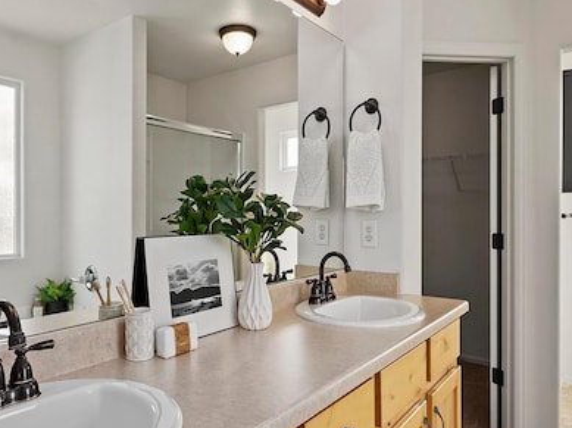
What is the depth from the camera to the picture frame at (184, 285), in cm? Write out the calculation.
Edges: (131, 285), (235, 285)
Physical size across the line of sight ≈ 29.4 cm
Size in pixels = 235 - 131 = 104 px
Focal length ≈ 480 px
Depth = focal length * physical size / size in pixels = 480 * 29.4 / 104 = 135.7 cm
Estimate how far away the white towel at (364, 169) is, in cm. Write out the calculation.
Edges: (364, 131), (364, 209)
Physical size across the line of sight ≈ 33.6 cm
Size in pixels = 209 - 131 = 78 px
Depth = focal length * physical size / size in pixels = 480 * 33.6 / 78 = 206.8 cm
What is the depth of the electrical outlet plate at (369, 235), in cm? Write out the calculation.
Edges: (369, 220), (369, 248)
Physical size across the line of sight ≈ 12.5 cm
Size in pixels = 248 - 220 = 28 px
Depth = focal length * physical size / size in pixels = 480 * 12.5 / 28 = 214.3 cm
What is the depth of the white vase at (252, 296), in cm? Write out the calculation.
Edges: (255, 262), (255, 331)
Physical size across the line of sight ≈ 21.3 cm
Size in pixels = 331 - 262 = 69 px
Depth = focal length * physical size / size in pixels = 480 * 21.3 / 69 = 148.2 cm
